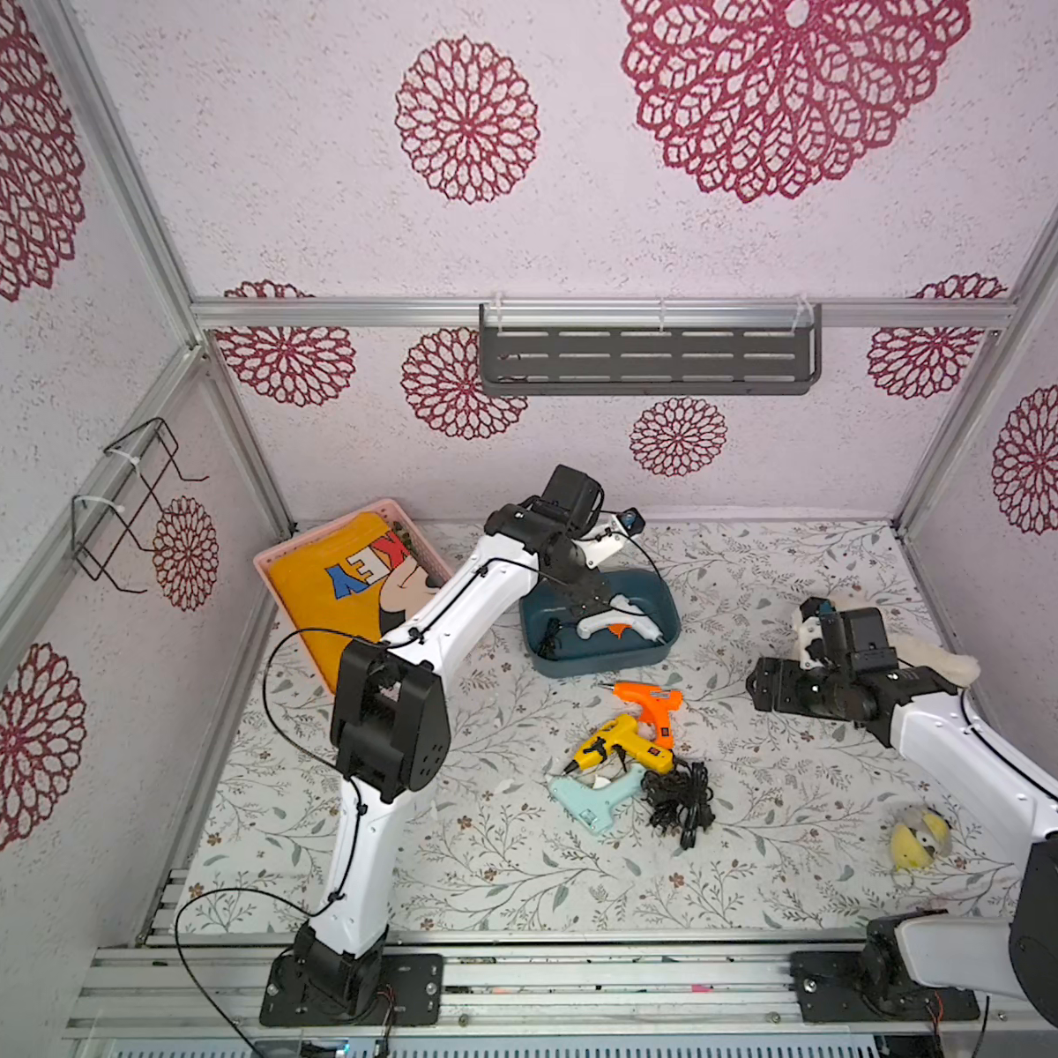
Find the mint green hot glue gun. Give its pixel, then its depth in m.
(592, 806), 0.878 m
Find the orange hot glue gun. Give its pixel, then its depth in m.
(656, 704), 0.979 m
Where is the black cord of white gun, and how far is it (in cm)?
(547, 651), 102.6 cm
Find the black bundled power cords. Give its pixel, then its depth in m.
(680, 800), 0.874 m
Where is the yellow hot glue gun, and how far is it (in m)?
(621, 734), 0.940 m
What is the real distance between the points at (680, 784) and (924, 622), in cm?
54.3
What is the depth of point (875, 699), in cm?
62.9
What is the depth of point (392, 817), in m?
0.591
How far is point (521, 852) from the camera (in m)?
0.861
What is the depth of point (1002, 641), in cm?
102.2
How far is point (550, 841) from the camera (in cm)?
86.8
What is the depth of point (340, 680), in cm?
56.9
